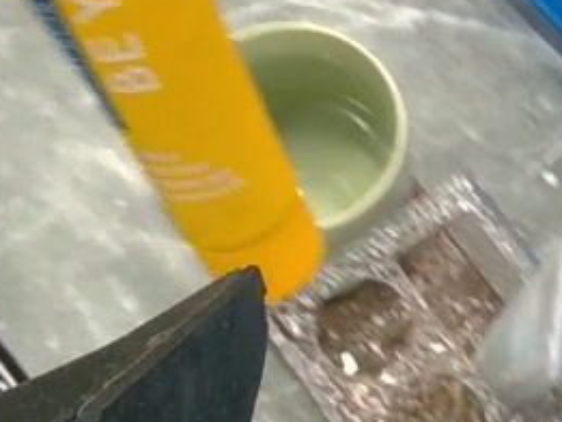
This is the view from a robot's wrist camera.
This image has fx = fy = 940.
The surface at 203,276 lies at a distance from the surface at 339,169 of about 3.4 inches.
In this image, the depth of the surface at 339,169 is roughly 17.8 inches.
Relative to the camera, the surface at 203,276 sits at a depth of 18.8 inches.
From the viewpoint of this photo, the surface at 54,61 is 20.5 inches away.
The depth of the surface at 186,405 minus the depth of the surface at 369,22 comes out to -15.7 inches.
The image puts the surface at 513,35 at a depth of 19.9 inches.
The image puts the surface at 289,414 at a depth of 17.7 inches.
